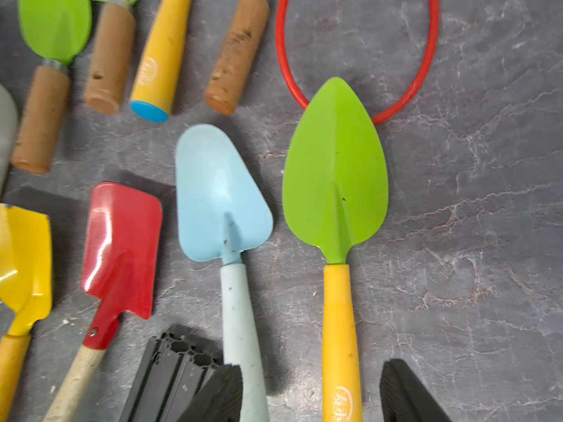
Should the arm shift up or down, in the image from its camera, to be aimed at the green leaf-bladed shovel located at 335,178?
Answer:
up
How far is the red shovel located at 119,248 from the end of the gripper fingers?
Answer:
20.9 centimeters
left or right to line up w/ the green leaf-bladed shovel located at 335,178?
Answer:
right
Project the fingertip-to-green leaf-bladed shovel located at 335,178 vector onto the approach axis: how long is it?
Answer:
12.5 centimeters
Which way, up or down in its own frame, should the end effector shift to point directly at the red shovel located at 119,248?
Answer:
down
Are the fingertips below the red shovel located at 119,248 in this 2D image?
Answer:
yes
